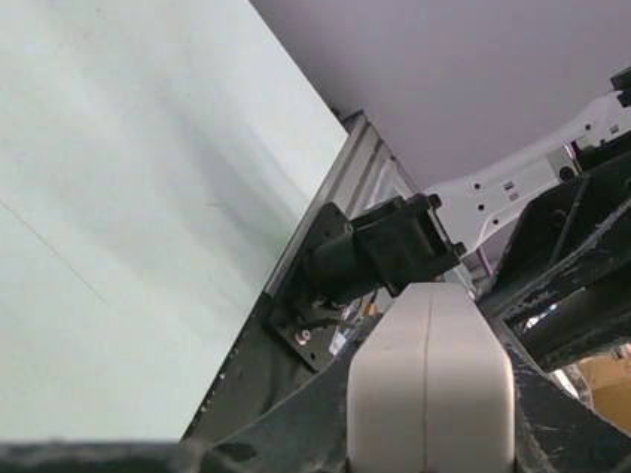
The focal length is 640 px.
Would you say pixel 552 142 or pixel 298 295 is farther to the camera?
pixel 298 295

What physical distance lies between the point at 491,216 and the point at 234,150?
252mm

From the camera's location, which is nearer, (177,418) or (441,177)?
(177,418)

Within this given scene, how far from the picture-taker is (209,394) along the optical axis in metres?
0.49

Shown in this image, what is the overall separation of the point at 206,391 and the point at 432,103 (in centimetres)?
50.3

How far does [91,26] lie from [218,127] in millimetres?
131

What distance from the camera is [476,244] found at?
0.54 metres

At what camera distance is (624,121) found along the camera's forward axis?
47.7 cm

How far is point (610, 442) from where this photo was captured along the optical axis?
7.1 cm

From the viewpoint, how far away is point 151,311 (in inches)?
18.96

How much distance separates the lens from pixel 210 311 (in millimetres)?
526

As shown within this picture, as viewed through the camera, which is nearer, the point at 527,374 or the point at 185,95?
the point at 527,374

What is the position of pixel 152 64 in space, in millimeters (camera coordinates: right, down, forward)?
(-136, -148, 593)

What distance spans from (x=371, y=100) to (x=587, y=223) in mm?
680

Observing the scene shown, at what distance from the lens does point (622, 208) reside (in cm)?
16.5

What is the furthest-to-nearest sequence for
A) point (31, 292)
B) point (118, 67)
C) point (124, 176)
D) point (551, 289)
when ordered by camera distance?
point (118, 67), point (124, 176), point (31, 292), point (551, 289)

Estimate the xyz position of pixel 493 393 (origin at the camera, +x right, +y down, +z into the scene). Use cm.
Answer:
(2.0, 1.7, 6.8)

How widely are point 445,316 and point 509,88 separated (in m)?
0.75

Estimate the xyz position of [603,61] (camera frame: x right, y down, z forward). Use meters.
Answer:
(0.349, -0.215, 0.732)

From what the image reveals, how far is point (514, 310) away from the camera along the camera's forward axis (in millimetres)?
168

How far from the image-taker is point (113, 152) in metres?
0.52

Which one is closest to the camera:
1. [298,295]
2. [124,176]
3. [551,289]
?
[551,289]

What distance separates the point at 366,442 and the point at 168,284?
17.67 inches
